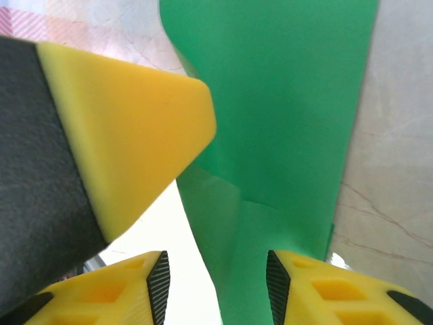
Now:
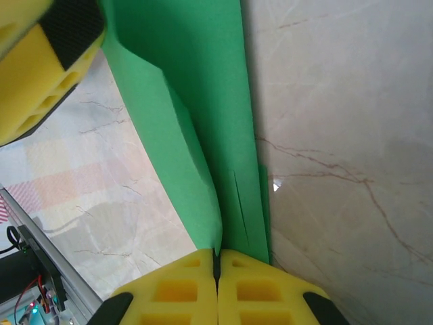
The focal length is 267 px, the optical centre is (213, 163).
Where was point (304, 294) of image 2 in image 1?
on the gripper
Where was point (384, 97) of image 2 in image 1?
out of view
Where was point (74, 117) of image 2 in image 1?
hidden
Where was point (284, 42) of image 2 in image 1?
out of view
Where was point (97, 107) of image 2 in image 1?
hidden
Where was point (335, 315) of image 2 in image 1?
on the gripper
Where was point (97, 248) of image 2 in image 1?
hidden
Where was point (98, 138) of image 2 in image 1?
hidden
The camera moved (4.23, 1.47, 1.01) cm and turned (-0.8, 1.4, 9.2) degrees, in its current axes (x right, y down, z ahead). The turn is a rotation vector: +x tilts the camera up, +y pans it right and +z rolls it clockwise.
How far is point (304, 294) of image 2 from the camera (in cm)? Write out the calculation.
Same point in image 1: it moves with the camera, so can't triangulate
Estimated depth ≈ 6.1 cm
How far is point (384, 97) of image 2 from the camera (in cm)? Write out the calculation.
Same point in image 1: out of view, so can't triangulate
Estimated depth ≈ 5.0 cm
